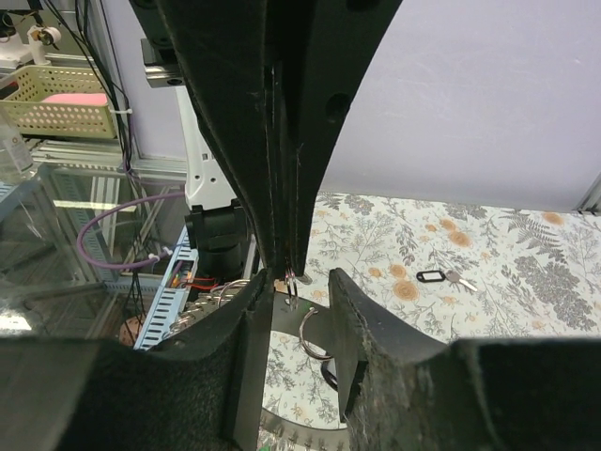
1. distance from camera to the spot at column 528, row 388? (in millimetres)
approximately 32 millimetres
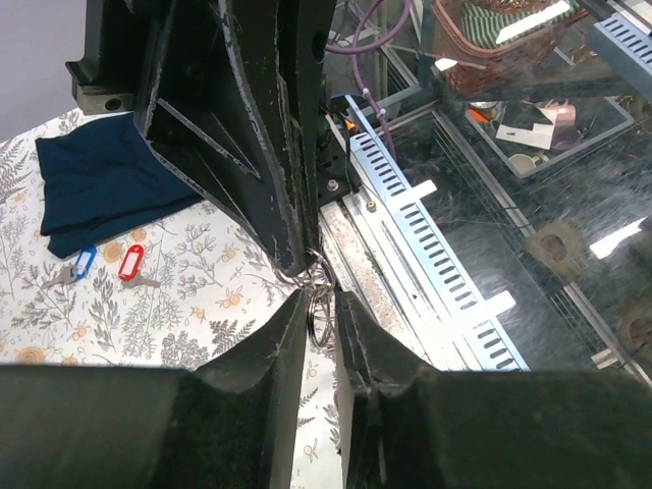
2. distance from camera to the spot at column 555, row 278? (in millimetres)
approximately 411 millimetres
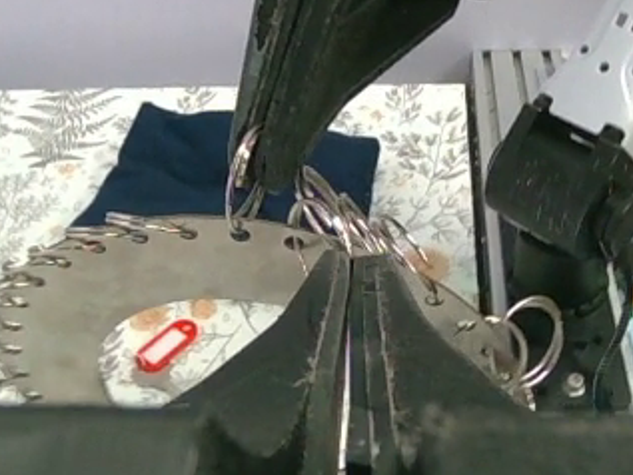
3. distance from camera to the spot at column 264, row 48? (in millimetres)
approximately 156 millimetres
